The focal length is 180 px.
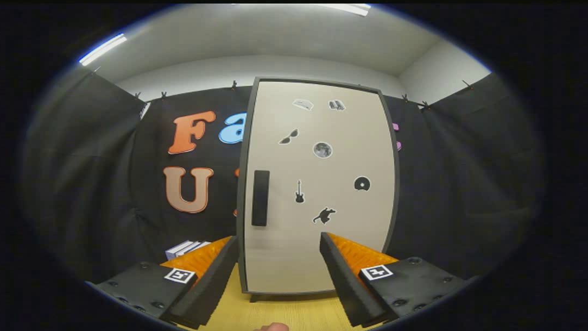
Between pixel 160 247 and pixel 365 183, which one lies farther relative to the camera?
pixel 160 247

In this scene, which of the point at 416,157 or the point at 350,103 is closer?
the point at 350,103

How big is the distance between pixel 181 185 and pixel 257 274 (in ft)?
2.499

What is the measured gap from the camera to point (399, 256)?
889 mm

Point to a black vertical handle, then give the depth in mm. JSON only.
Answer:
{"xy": [260, 198], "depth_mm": 437}

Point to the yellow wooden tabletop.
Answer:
(274, 314)

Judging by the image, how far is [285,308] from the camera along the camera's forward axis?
417mm

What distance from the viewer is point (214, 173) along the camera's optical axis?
932 millimetres

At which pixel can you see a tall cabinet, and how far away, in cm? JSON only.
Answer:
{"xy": [318, 186], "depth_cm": 47.9}

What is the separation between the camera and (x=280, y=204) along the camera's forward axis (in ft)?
1.499

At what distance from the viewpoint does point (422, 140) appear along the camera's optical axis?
1084 millimetres

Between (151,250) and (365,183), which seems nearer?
(365,183)

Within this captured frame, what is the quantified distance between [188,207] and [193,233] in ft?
0.616

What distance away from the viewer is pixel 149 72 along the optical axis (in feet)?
4.880

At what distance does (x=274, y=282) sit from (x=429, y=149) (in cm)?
139.6

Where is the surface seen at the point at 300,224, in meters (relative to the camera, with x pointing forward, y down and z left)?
(0.455, 0.182, -0.020)

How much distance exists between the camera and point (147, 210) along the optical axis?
31.51 inches

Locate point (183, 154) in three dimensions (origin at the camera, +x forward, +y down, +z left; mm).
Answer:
(919, -86, 658)

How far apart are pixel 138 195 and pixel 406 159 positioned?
1.784 meters

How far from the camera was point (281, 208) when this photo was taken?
45.5cm
